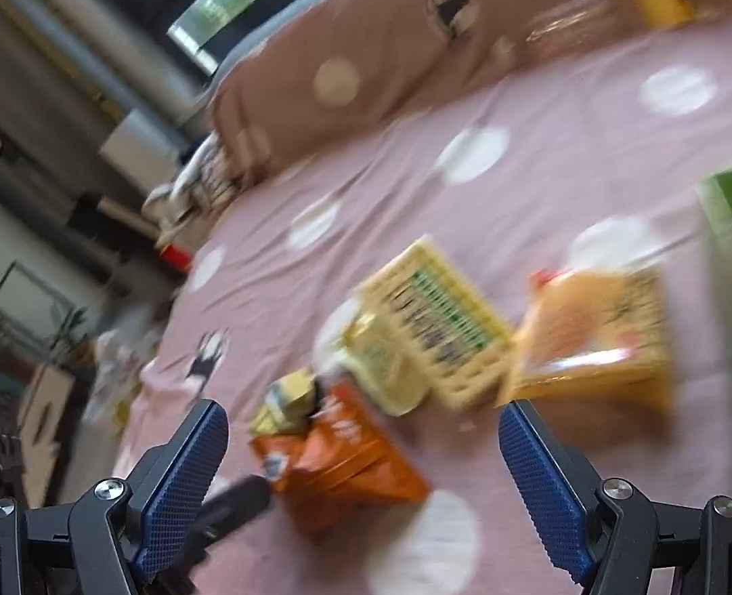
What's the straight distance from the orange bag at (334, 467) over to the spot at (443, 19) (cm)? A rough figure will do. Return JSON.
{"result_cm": 51}
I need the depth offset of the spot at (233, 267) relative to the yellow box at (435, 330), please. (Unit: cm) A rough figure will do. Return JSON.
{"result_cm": 29}
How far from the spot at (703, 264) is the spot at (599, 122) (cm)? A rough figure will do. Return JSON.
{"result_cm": 16}
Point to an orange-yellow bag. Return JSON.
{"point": [593, 351]}
